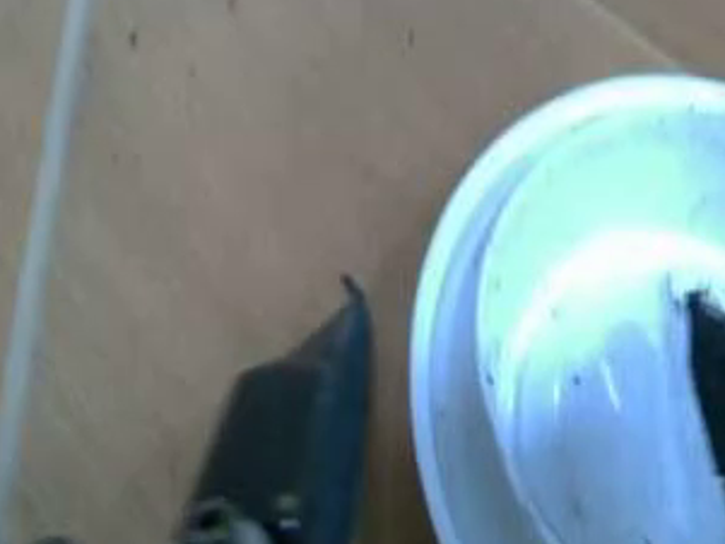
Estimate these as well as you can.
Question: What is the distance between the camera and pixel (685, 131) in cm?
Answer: 13.8 centimetres

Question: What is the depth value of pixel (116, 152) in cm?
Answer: 17.7 centimetres

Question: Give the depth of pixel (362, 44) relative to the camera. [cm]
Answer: 18.4 centimetres

